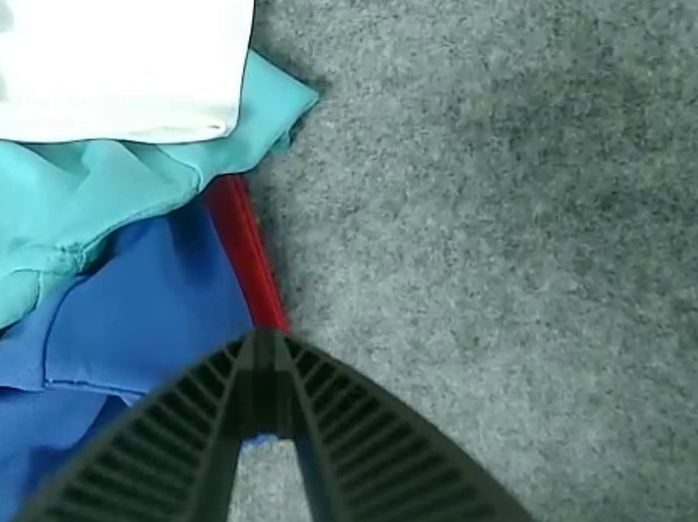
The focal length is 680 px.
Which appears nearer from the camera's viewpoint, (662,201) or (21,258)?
(21,258)

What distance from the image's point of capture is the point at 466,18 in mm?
250

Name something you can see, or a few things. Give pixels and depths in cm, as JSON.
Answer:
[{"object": "white shirt", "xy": [61, 5], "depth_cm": 22.8}, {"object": "blue shirt", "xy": [61, 383], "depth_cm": 17.8}, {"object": "teal shirt", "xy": [91, 192], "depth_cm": 20.5}]

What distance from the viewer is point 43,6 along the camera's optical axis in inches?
8.95

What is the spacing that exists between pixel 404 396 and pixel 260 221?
85 millimetres

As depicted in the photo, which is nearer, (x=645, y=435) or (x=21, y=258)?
(x=21, y=258)

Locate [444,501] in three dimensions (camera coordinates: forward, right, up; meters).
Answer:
(0.086, 0.012, -0.030)

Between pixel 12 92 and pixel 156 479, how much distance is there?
0.19 metres

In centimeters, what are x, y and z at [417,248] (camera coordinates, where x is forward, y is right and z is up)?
(25.4, 2.5, 0.5)

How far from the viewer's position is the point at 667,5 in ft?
0.80

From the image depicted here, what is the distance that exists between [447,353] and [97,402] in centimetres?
12.3

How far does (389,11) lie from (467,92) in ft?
0.14

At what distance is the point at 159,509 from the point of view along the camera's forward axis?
3.34 inches

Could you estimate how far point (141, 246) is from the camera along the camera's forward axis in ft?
0.67

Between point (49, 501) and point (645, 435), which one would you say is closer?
point (49, 501)

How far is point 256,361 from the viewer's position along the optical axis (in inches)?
4.77

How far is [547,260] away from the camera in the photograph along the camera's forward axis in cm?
25.0

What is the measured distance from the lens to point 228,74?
0.777 ft
